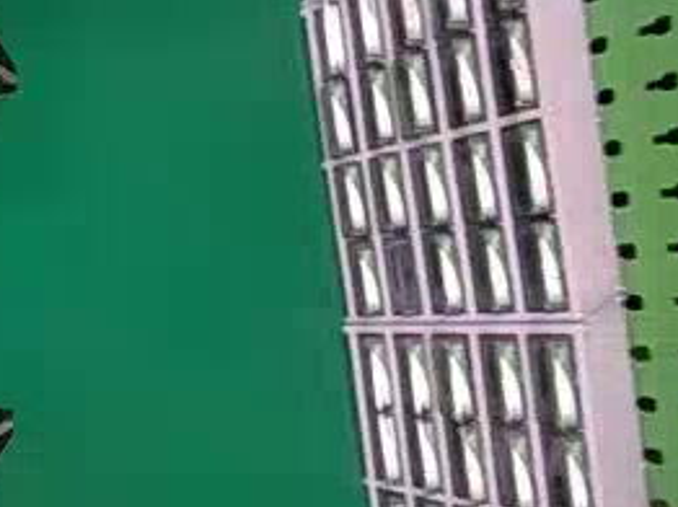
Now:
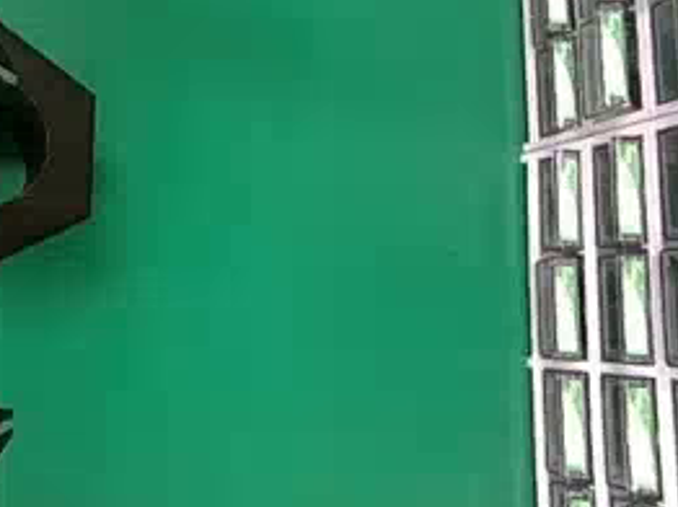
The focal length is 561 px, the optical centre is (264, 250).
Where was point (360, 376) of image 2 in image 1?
[200, 179]
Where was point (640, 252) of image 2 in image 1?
[381, 66]
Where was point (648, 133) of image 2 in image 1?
out of view
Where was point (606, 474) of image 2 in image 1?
[378, 226]
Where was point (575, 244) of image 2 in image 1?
[342, 70]
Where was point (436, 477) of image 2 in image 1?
[266, 250]
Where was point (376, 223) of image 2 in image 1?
[195, 64]
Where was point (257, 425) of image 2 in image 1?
[127, 218]
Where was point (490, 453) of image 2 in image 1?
[303, 232]
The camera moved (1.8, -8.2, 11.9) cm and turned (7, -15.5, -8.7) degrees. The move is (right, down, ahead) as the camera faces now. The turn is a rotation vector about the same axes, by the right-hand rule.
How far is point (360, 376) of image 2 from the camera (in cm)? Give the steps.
Same point in image 1: (200, 179)
Lens distortion: small
Corrected for the turn = (200, 179) rotated by (-7, 15.5, 8.7) degrees = (359, 251)
Disparity in y = 251 - 376 = -125 px
Pixels from centre = 251 - 250 = 1 px
Depth = (focal length × move down - pixels from centre × move ahead) / disparity = (561 × (-8.2) - 1 × 11.9) / (-125) = (-4600.2 - 11.9) / (-125) = -4612.1 / (-125) = 36.9 cm
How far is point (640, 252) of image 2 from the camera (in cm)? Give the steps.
Same point in image 1: (381, 66)
Lens distortion: small
Corrected for the turn = (381, 66) rotated by (-7, 15.5, 8.7) degrees = (571, 157)
Disparity in y = 157 - 252 = -95 px
Pixels from centre = 157 - 250 = -93 px
Depth = (focal length × move down - pixels from centre × move ahead) / disparity = (561 × (-8.2) - (-93) × 11.9) / (-95) = (-4600.2 - (-1106.7)) / (-95) = -3493.5 / (-95) = 36.8 cm
